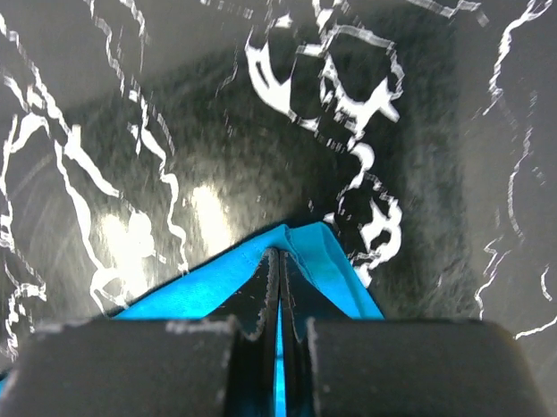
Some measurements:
Please report the distance between the lens and the surface at x=80, y=190. Answer in centimeters. Answer: About 15.6 cm.
How far is the surface at x=522, y=195 from me, looking through this camera? Answer in centimeters. Answer: About 13.0 cm.
From where this photo was taken, how far away is the surface at x=297, y=307? Answer in centimeters. Answer: About 8.7 cm.
What depth does the camera see the surface at x=367, y=253 at? Answer in centimeters. Answer: About 14.7 cm.
